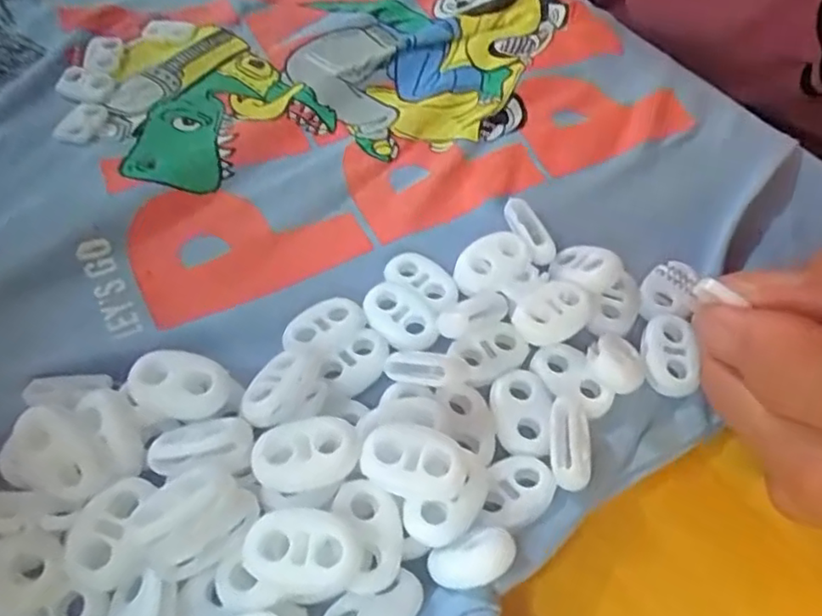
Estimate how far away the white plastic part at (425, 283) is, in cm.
17.8
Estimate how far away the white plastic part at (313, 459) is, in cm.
13.6
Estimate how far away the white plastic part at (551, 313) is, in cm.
16.8
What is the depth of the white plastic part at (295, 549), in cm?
12.6
